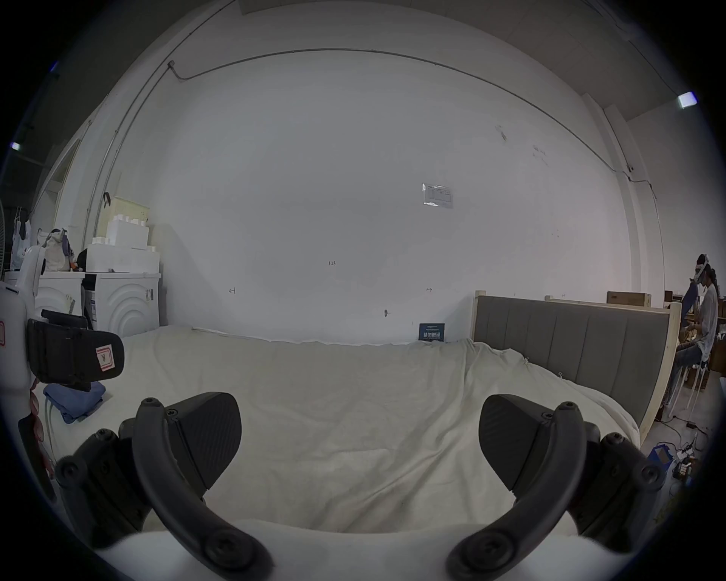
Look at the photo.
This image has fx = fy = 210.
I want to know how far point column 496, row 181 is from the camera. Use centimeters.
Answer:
I'd say 135.7 centimeters.
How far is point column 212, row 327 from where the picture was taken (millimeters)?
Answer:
Its depth is about 1196 millimeters.
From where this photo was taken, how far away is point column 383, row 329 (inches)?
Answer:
51.0 inches or so.
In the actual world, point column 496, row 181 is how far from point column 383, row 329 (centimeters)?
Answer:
Roughly 145.6 centimeters in a straight line.
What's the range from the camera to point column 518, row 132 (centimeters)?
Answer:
About 138.0 centimeters from the camera.
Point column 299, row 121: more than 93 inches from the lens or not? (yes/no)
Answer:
No.
